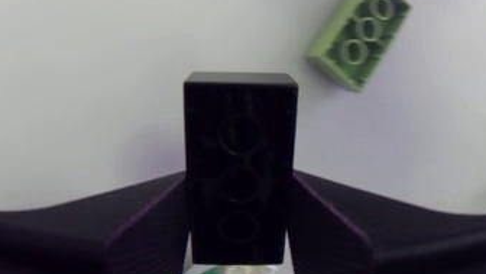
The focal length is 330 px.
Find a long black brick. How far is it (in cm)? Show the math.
Position in the image: (240, 164)
Edge pixels: (185, 169), (291, 169)
Apparent size = 291 - 185 = 106 px
Actual size ≈ 3.3 cm
Distance from the camera = focal length · actual size / apparent size = 330 · 3.3 / 106 = 10.3 cm
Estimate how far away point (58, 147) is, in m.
0.162
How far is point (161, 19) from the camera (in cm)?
16.8
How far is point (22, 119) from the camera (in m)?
0.158
